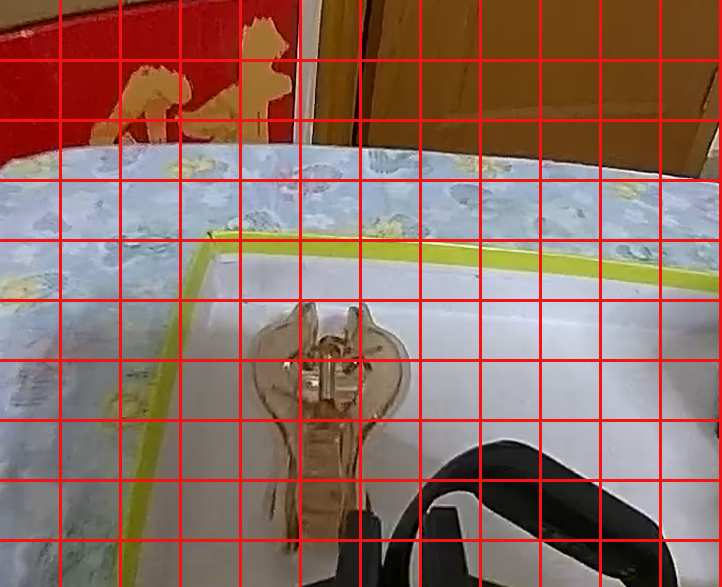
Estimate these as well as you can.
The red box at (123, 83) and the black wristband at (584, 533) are 67.0 cm apart.
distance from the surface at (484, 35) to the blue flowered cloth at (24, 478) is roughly 92.7 cm
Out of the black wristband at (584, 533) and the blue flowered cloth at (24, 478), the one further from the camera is the blue flowered cloth.
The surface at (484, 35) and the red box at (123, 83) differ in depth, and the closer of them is the red box at (123, 83).
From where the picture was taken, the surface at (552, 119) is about 112.4 cm away.
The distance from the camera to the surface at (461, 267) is 26.5 cm.
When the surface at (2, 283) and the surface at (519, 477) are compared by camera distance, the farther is the surface at (2, 283).
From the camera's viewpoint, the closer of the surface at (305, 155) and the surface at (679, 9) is the surface at (305, 155).
